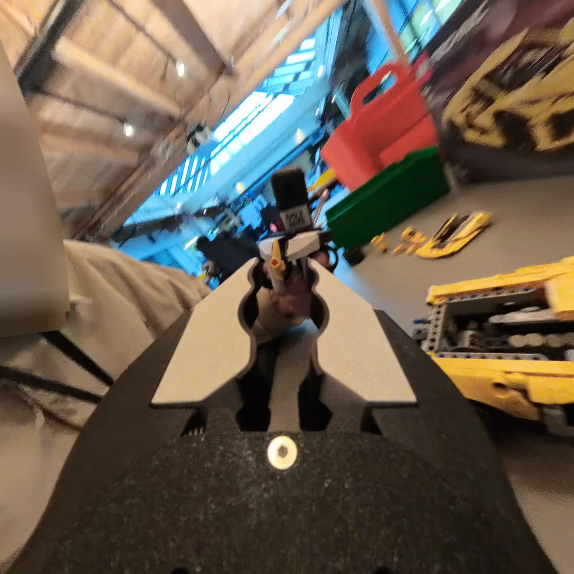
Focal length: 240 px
<question>Next: the half-built yellow brick car @ <512, 326> or the red container @ <382, 130>, which is closer to the camera?</question>
<answer>half-built yellow brick car</answer>
<question>What depth would a depth sensor at the camera report for the green bin @ <388, 201>? Report lengths in cm.</question>
<answer>55.4</answer>
<question>What's the camera's distance to the spot at pixel <485, 186>? Report lengths in cm.</question>
<answer>44.9</answer>
<question>What's the distance from my viewpoint to the spot at pixel <462, 356>? Report lengths in cm.</question>
<answer>16.3</answer>
